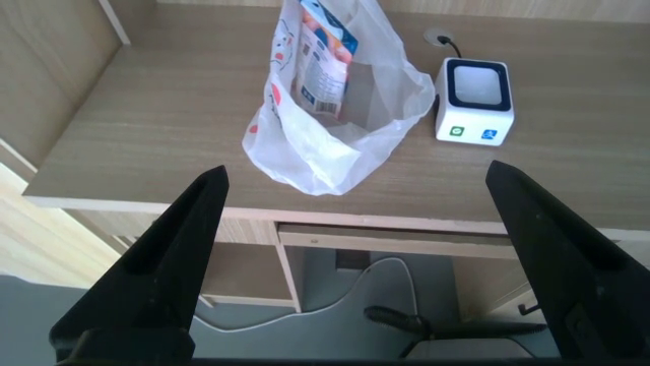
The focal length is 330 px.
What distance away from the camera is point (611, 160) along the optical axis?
449mm

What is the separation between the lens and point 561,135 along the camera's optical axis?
47.3cm

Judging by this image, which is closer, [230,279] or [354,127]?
[354,127]

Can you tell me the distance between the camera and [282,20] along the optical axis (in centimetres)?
41.5

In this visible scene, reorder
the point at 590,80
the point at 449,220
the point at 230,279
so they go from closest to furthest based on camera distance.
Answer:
the point at 449,220 → the point at 590,80 → the point at 230,279

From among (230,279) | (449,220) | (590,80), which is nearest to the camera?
(449,220)

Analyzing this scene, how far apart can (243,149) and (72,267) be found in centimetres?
63.3

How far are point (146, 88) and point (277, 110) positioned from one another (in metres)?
0.262

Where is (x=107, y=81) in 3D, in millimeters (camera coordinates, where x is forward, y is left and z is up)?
(528, 334, 172)

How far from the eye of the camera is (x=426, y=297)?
100.5 centimetres

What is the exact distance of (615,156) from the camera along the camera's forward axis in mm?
453

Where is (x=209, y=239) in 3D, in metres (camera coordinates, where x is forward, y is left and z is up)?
(0.114, 0.037, -0.016)

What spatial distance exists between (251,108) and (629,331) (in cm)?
48.4

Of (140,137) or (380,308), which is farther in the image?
(380,308)

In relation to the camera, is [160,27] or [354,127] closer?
[354,127]

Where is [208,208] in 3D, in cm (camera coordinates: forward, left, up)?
(11.1, 3.7, -0.6)

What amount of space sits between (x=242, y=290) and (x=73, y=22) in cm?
67.7

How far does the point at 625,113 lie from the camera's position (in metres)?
0.498

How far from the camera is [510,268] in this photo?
0.718 m

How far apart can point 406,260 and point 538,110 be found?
2.190 feet

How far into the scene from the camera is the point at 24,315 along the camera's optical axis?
3.255 feet

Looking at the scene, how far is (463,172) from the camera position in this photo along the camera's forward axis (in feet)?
1.432

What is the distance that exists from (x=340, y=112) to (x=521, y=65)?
1.088ft
